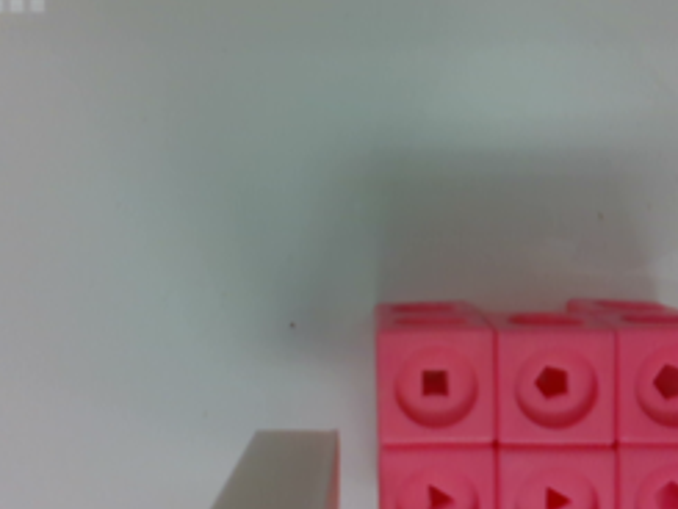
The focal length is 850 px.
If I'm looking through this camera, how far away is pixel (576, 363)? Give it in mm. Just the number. 135
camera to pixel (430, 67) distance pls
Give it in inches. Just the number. 6.6
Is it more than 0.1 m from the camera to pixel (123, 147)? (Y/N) Y.
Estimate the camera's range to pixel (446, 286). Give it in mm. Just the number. 170
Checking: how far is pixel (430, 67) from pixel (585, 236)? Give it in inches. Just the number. 1.8
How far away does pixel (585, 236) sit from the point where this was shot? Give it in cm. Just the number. 16.8
